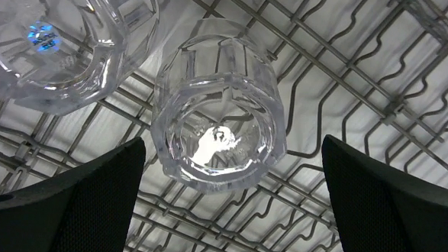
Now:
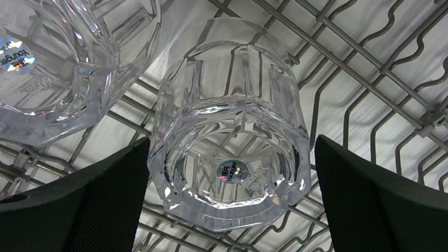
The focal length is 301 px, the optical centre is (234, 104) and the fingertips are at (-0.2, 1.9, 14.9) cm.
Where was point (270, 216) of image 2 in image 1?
[253, 180]
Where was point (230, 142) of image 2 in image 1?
[219, 115]
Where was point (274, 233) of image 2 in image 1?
[259, 219]
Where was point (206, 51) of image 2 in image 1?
[197, 43]
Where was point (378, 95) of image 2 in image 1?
[347, 87]
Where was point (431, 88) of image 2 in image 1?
[392, 82]
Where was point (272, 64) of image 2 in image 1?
[254, 55]
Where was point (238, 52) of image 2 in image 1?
[224, 43]
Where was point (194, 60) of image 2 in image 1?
[187, 50]
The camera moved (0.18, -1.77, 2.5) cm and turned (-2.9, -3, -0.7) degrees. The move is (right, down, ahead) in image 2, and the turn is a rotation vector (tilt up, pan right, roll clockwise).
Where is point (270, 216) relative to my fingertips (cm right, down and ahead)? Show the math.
In image 1: (253, 180)
Lens distortion: small
Without the rotation = (253, 180) rotated by (2.9, 3, 0.7) degrees = (268, 165)
Shift in y = 165 - 216 = -51 px
Pixels from centre = 165 - 104 = 61 px
Depth = (focal length · move down - pixels from centre · move ahead) / shift = (301 · (-1.77) - 61 · 2.5) / (-51) = (-532.77 - 152.5) / (-51) = -685.27 / (-51) = 13.4 cm
Right of the camera = (x - centre x) · depth / focal length = (270 - 234) · 13.4 / 301 = 1.6 cm
Down from the camera = (y - centre y) · depth / focal length = (216 - 104) · 13.4 / 301 = 5.0 cm
From the fingertips = (right, down, depth) - fingertips = (1.6, 5.0, 13.4) - (-0.2, 1.9, 14.9) = (1.8, 3.1, -1.5) cm
Between the fingers? maybe
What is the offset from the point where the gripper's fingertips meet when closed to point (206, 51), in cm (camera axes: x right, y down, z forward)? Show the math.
In image 1: (197, 43)
Lens distortion: small
Without the rotation = (197, 43) rotated by (2.9, 3, 0.7) degrees = (213, 27)
Shift in y = 27 - 51 = -24 px
Pixels from centre = 27 - 104 = -77 px
Depth = (focal length · move down - pixels from centre · move ahead) / shift = (301 · (-1.77) - (-77) · 2.5) / (-24) = (-532.77 - (-192.5)) / (-24) = -340.27 / (-24) = 14.2 cm
Right of the camera = (x - centre x) · depth / focal length = (206 - 234) · 14.2 / 301 = -1.3 cm
Down from the camera = (y - centre y) · depth / focal length = (51 - 104) · 14.2 / 301 = -2.5 cm
From the fingertips = (right, down, depth) - fingertips = (-1.3, -2.5, 14.2) - (-0.2, 1.9, 14.9) = (-1.1, -4.4, -0.7) cm
Between the fingers? no
